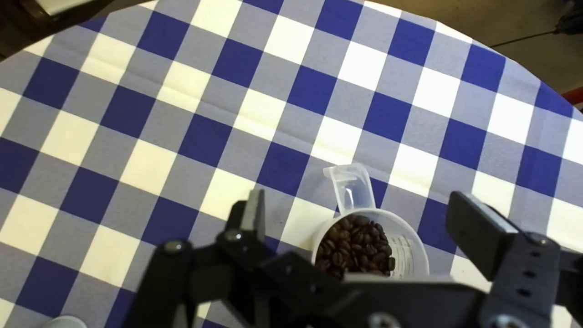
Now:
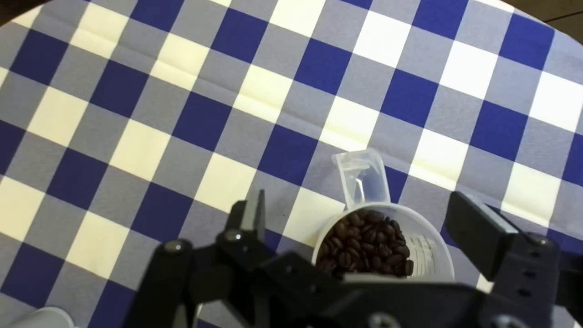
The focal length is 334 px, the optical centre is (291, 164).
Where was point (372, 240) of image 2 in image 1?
[360, 241]
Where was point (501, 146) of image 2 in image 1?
[465, 157]
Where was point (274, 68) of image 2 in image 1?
[269, 91]
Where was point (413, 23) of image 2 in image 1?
[389, 52]
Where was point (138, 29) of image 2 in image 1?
[145, 57]
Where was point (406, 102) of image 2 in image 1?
[384, 120]
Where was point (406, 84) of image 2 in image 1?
[384, 105]
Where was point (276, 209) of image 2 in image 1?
[274, 217]
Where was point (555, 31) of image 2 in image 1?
[506, 58]
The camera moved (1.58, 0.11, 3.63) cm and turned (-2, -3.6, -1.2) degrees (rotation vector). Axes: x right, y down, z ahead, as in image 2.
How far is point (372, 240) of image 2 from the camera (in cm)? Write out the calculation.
Match in image 1: (360, 241)
Lens distortion: small
Without the rotation = (360, 241) rotated by (2, 3.6, 1.2) degrees = (380, 232)
Disparity in x = 380 − 372 = 8 px, too small to triangulate
Depth by eye ≈ 23.1 cm
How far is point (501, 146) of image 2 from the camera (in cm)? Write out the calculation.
Match in image 1: (465, 157)
Lens distortion: small
Without the rotation = (465, 157) rotated by (2, 3.6, 1.2) degrees = (493, 149)
Disparity in x = 493 − 501 = -8 px, too small to triangulate
Depth by eye ≈ 28.7 cm
